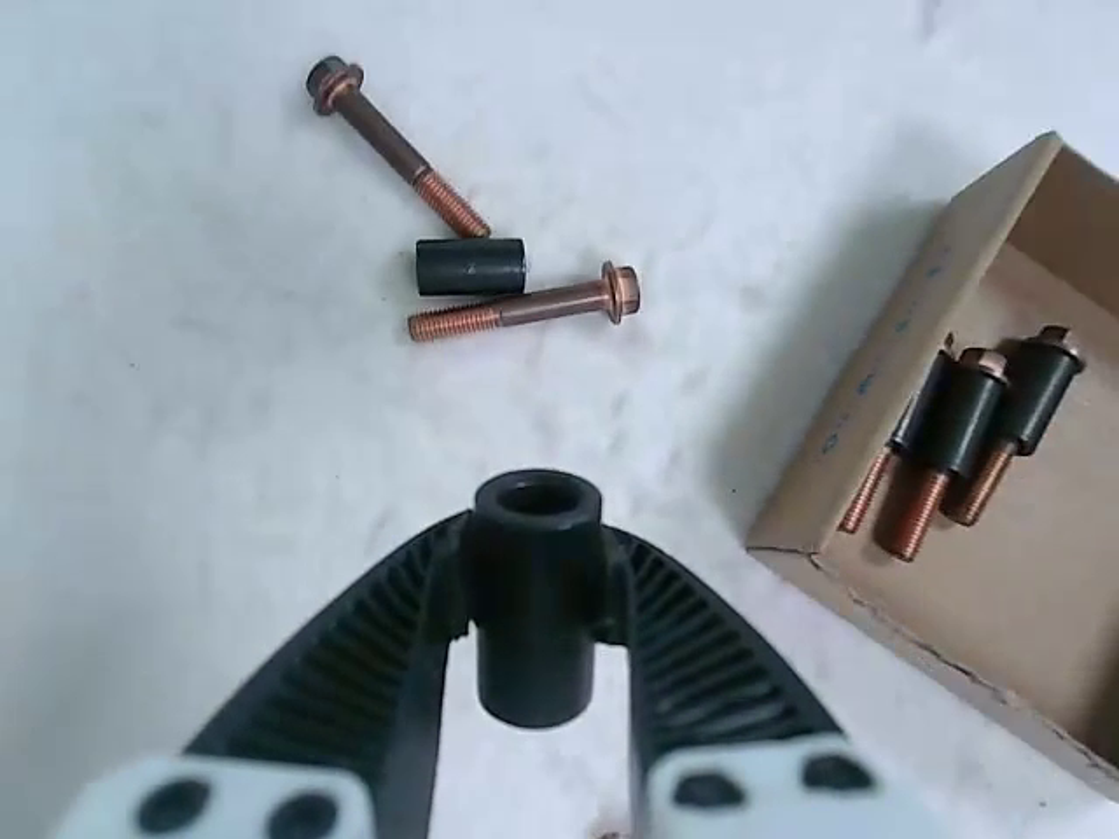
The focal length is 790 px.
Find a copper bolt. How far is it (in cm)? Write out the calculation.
Position in the image: (336, 79)
Endpoints: (316, 63), (447, 225)
Apparent size = √((447 - 316)² + (225 - 63)²) = 208 px
Real size ≈ 6.4 cm
Distance from the camera = focal length · real size / apparent size = 790 · 6.4 / 208 = 24.3 cm
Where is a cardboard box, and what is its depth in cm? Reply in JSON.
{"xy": [1004, 610], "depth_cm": 26.0}
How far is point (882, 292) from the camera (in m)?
0.28
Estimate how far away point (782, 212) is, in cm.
27.6
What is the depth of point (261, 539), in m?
0.24
